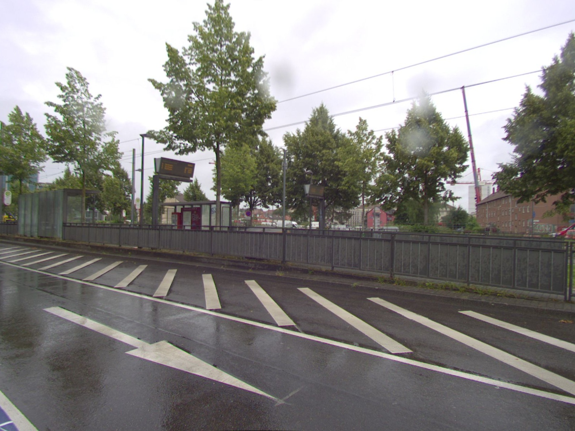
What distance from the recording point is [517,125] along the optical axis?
27.1 m

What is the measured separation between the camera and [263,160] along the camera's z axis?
133ft

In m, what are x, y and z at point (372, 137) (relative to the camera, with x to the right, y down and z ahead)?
(4.73, -4.28, 20.58)

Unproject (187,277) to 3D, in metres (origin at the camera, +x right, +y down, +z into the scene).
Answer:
(-3.32, 1.97, 11.59)

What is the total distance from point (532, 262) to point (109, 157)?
18481mm

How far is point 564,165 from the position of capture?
90.4ft

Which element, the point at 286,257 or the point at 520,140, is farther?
the point at 520,140

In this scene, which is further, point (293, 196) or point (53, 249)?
point (293, 196)

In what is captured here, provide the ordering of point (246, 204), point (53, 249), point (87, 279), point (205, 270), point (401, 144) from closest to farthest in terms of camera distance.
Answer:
point (87, 279), point (205, 270), point (53, 249), point (401, 144), point (246, 204)

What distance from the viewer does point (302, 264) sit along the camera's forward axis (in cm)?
946

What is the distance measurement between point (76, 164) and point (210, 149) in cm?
1077

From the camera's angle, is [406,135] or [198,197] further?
[198,197]

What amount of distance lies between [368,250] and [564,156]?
25.7 metres

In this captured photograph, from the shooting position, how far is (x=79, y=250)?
623 inches

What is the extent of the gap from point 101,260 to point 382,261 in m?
10.9

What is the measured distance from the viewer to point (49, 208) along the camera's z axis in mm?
19314

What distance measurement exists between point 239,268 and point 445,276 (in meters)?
5.33

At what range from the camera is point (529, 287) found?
637cm

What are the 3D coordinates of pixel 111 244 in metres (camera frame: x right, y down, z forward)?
(-7.46, 1.18, 14.73)

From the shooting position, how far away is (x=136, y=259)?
12.3 meters

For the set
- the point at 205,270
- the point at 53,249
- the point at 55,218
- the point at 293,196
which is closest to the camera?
the point at 205,270

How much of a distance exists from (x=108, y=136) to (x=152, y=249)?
8.01 meters

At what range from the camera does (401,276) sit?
7599 mm
